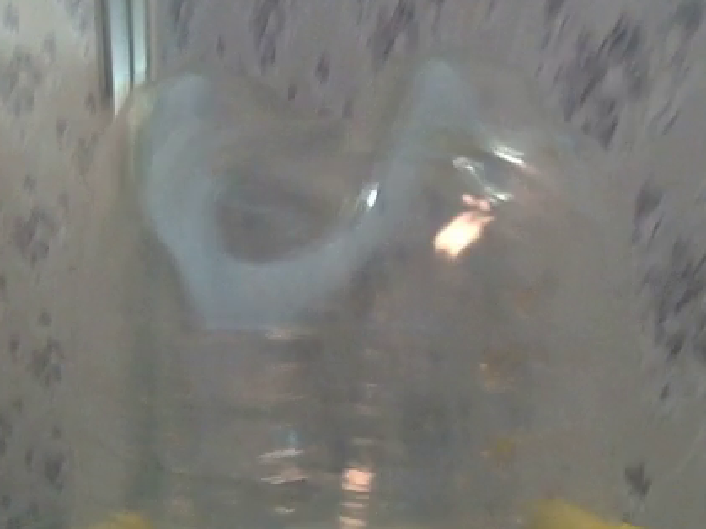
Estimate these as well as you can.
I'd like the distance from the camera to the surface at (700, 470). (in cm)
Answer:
24.9 centimetres
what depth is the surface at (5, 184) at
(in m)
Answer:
0.535 metres
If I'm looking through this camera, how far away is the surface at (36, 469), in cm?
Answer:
64.2 centimetres
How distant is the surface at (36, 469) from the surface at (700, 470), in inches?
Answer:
24.2 inches
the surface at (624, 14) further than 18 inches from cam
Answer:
nope
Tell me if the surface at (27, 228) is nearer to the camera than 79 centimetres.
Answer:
yep
